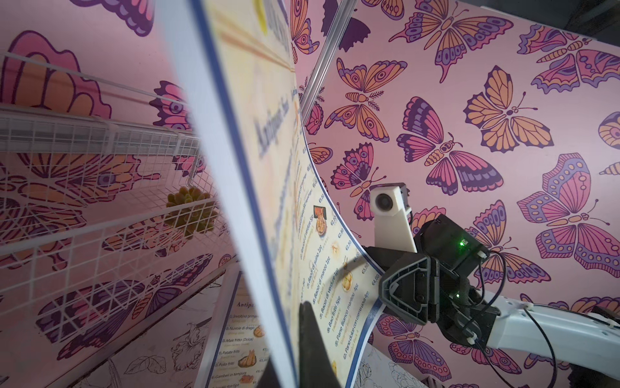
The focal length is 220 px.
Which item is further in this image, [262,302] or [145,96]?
[145,96]

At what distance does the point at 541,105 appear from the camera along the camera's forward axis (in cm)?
54.1

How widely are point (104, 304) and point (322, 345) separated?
0.491m

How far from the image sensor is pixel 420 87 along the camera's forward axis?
624 mm

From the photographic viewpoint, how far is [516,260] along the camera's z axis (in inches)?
23.12

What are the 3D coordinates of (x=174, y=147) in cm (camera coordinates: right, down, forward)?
(-18.2, -5.8, 31.7)

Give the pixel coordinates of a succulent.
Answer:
(191, 214)

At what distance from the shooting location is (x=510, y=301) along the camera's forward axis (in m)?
0.329

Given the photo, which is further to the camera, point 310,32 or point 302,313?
point 310,32

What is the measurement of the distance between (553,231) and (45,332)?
105.2 centimetres

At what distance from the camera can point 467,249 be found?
0.953 feet

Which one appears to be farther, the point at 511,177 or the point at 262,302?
the point at 511,177

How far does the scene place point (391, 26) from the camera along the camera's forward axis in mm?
632

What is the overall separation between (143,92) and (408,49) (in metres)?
0.670

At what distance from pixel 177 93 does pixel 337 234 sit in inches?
12.18

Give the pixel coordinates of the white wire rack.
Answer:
[101,188]

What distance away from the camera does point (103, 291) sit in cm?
37.0

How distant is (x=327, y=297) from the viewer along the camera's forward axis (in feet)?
0.602

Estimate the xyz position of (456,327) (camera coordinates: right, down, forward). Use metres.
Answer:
(0.212, 0.174, 0.294)
